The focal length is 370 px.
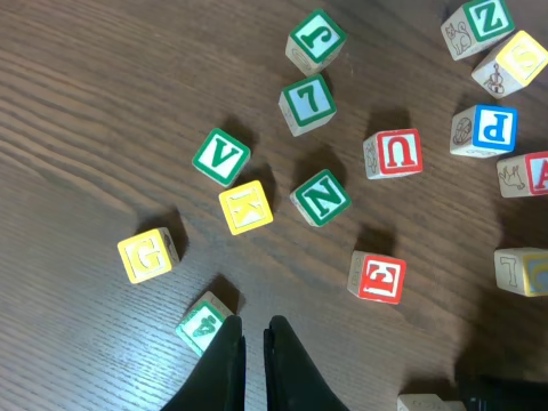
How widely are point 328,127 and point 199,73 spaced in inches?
4.23

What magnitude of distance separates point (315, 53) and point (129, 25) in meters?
0.146

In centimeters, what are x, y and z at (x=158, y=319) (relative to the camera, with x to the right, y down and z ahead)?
(-8.7, 8.6, 27.4)

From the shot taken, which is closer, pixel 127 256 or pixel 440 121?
pixel 127 256

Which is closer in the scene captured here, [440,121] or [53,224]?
[53,224]

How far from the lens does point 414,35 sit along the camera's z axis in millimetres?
295

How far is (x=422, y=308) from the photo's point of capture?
11.34 inches

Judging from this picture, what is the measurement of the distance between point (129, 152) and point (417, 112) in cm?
22.3

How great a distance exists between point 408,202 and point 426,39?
12.9cm

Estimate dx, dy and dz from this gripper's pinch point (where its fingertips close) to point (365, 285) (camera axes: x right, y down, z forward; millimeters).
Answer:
(69, 21, 160)

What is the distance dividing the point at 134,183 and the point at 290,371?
241 mm

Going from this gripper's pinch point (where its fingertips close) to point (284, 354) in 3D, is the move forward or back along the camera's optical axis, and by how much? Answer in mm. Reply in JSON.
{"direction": "back", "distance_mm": 23}

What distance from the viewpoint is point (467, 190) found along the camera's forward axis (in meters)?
0.294

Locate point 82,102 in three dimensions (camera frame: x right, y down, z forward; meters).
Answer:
(-0.147, -0.079, 0.275)

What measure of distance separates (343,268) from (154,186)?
0.156 m

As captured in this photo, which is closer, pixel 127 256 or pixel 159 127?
pixel 127 256

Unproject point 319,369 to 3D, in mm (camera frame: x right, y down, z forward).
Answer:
(34, 124, 281)

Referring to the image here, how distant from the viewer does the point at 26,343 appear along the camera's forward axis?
0.266 meters

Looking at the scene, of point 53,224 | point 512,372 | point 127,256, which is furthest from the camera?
point 512,372

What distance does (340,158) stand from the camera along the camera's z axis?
0.943ft

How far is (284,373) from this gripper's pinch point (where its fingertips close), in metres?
0.032

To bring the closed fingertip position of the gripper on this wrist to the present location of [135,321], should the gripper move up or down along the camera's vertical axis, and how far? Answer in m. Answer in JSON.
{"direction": "down", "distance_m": 0.053}

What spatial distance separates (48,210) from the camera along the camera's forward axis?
271mm

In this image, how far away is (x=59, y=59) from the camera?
10.83 inches

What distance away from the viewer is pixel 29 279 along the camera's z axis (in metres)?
0.268

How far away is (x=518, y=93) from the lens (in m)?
0.299

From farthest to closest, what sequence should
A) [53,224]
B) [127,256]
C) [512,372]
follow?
[512,372]
[53,224]
[127,256]
